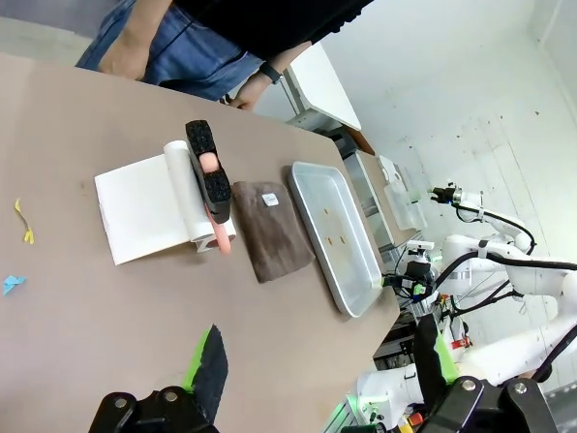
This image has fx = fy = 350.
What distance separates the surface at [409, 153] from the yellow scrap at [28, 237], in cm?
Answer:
363.0 centimetres
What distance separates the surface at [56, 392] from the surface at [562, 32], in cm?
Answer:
373.3 centimetres
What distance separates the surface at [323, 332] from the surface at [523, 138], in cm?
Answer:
332.6 centimetres
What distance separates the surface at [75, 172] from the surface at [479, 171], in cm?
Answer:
355.1 centimetres
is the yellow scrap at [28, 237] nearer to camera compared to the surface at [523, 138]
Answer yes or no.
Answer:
Yes
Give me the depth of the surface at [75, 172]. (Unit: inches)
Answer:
13.1 inches
